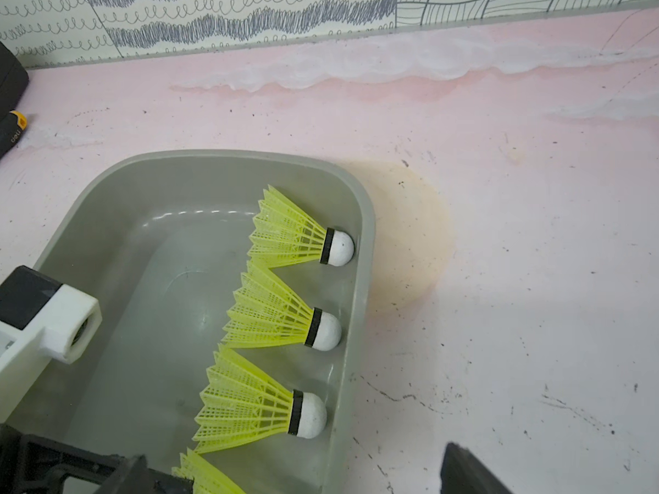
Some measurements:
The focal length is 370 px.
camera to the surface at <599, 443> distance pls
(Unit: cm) 22.7 cm.
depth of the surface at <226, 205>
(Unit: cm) 33.8 cm.
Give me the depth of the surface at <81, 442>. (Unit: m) 0.254 m.
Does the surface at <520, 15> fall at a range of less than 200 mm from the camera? No.
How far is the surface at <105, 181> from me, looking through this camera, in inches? 12.1 in.
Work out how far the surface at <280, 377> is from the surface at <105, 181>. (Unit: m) 0.220 m.
